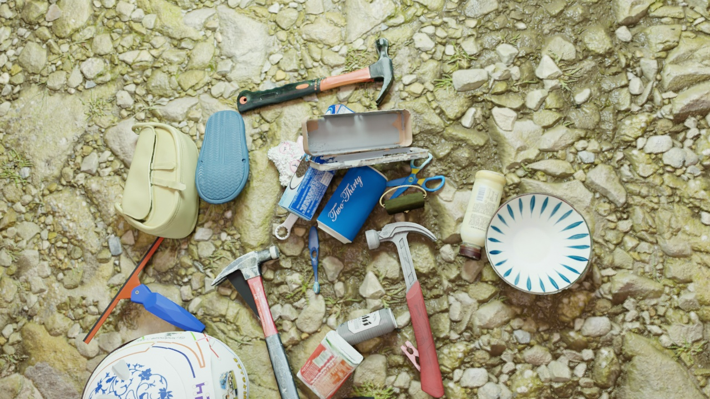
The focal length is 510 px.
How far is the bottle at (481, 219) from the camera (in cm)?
93.4
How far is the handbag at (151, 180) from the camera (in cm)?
102.7
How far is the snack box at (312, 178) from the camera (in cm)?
97.7
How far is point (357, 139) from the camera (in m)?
0.879
